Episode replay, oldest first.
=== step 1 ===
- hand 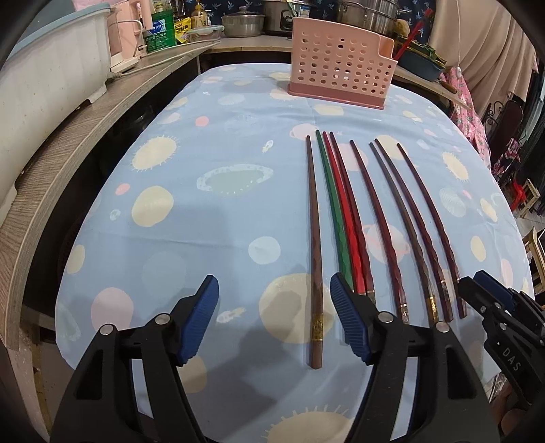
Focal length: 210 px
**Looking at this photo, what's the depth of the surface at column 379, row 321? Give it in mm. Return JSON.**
{"estimate_mm": 69}

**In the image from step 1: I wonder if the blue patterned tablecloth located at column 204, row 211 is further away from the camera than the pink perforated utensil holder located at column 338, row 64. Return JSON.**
{"estimate": false}

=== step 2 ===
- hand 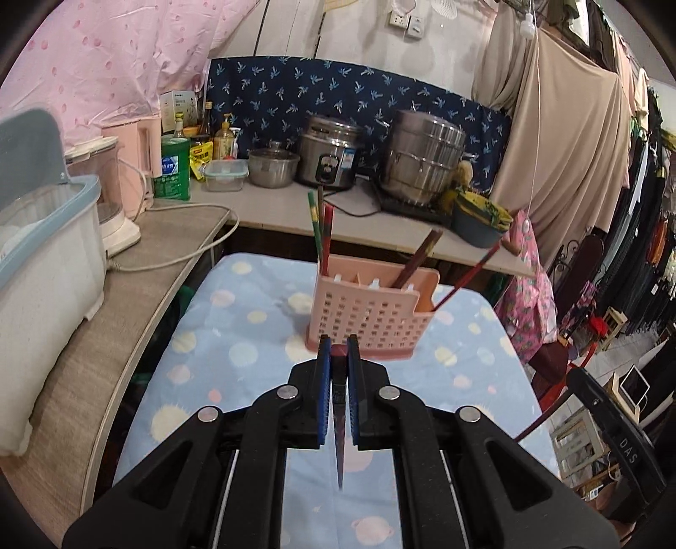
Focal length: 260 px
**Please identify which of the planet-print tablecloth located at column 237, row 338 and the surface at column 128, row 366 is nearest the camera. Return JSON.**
{"estimate": "surface at column 128, row 366"}

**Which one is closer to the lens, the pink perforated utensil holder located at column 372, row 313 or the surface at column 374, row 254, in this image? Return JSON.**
{"estimate": "pink perforated utensil holder located at column 372, row 313"}

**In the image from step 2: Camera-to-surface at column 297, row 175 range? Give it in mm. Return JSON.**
{"estimate_mm": 914}

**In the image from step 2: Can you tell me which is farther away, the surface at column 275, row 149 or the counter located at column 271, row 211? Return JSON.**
{"estimate": "surface at column 275, row 149"}

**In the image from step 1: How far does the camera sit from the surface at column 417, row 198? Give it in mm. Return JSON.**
{"estimate_mm": 195}

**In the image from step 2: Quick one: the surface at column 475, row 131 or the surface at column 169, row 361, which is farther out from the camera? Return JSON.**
{"estimate": "surface at column 475, row 131"}

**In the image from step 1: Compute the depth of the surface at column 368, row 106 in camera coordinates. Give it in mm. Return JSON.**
{"estimate_mm": 312}

